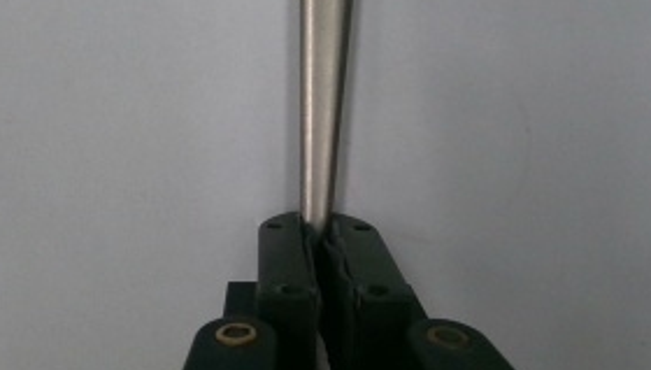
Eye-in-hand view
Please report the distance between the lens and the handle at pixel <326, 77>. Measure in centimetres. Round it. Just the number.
10

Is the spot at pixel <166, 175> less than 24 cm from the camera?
yes

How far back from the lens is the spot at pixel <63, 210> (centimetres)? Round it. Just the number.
10

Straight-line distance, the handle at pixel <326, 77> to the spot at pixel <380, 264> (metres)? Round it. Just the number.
0.04

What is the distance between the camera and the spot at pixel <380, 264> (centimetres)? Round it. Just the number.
8

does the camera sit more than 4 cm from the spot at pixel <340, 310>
yes

